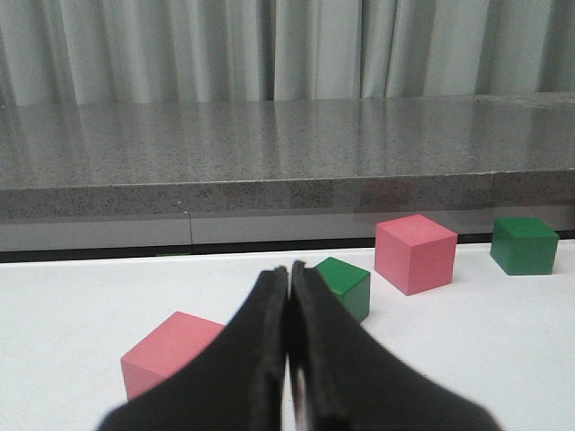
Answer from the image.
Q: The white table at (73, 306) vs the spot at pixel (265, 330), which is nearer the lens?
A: the spot at pixel (265, 330)
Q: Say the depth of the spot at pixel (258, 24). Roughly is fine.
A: 107 cm
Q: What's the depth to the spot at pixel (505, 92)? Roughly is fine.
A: 119 cm
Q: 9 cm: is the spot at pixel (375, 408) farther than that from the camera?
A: nope
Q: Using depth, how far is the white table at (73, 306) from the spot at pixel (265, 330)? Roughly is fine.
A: 44 cm
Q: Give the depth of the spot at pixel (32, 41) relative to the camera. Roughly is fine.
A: 105 cm
